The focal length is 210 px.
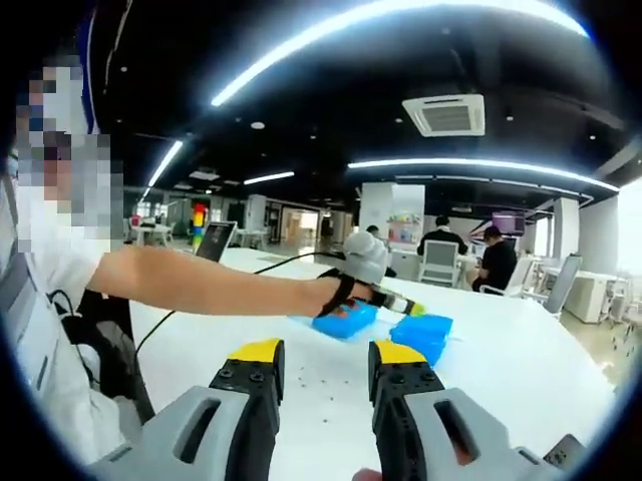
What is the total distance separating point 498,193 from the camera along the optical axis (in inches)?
158.64

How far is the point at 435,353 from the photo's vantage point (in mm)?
329

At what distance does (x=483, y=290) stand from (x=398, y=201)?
111.16 inches

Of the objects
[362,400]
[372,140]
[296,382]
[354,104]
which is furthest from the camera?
[372,140]

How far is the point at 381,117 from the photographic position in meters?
2.522

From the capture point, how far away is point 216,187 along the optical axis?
16.721 feet

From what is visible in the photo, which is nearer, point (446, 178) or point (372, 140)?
point (372, 140)

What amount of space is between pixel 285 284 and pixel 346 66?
91.72 inches

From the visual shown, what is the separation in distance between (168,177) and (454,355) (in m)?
6.752

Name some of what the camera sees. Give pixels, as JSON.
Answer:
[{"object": "white tabletop", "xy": [502, 371]}]

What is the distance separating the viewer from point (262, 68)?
1518 millimetres

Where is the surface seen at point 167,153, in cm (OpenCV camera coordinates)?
(-379.0, -211.9, 368.7)

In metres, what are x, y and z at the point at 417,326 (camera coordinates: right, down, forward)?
(0.241, 0.219, 0.487)

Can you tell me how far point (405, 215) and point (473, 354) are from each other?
3932mm

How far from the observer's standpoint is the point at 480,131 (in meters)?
1.869

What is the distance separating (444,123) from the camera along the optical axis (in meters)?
2.012

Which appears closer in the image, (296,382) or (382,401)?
(382,401)

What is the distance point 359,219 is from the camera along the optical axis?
16.065ft
